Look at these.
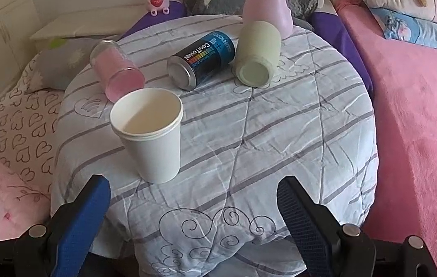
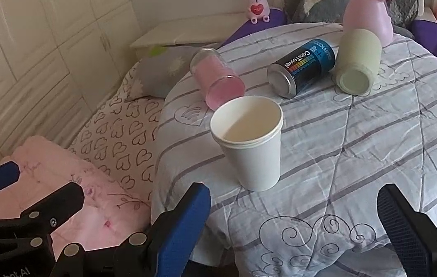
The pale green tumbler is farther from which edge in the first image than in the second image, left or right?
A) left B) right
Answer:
B
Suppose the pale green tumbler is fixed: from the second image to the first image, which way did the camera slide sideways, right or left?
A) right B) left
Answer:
A
